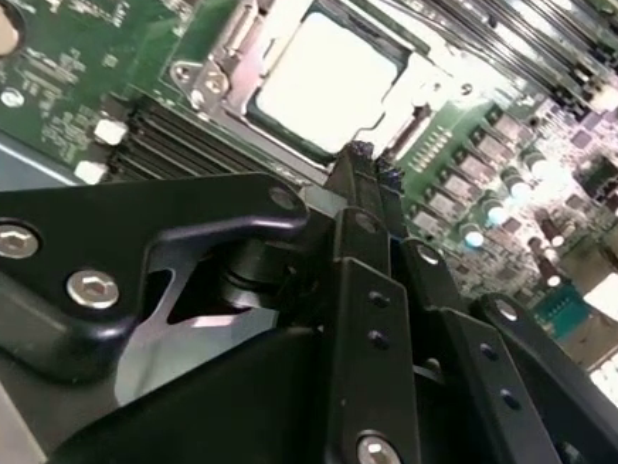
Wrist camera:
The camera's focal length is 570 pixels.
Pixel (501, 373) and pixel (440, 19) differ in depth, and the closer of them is pixel (501, 373).
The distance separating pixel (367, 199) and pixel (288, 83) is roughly 88 millimetres.
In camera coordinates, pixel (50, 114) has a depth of 225 millimetres.
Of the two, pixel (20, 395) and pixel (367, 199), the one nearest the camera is pixel (20, 395).
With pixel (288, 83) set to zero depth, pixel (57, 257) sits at -134 millimetres.
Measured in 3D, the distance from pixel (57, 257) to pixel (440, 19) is 170 millimetres.
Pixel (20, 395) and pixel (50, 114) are 184 millimetres apart.
